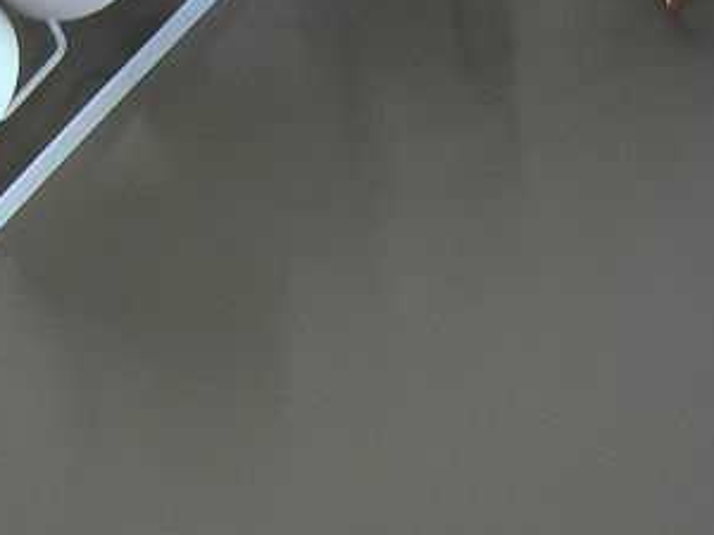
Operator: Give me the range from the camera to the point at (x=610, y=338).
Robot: 0.419 m
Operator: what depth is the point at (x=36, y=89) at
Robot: 0.471 m
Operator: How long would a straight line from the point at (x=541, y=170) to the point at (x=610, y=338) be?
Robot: 0.074 m
